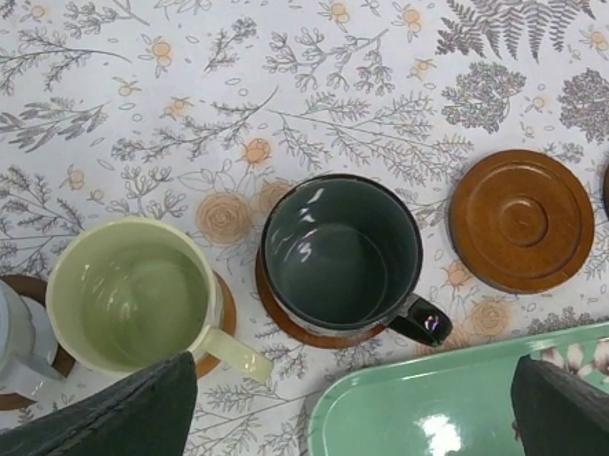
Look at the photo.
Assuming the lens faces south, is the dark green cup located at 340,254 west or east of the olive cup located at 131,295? West.
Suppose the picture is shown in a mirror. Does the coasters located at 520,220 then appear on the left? Yes.
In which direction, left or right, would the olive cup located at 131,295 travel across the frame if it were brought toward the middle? Right.
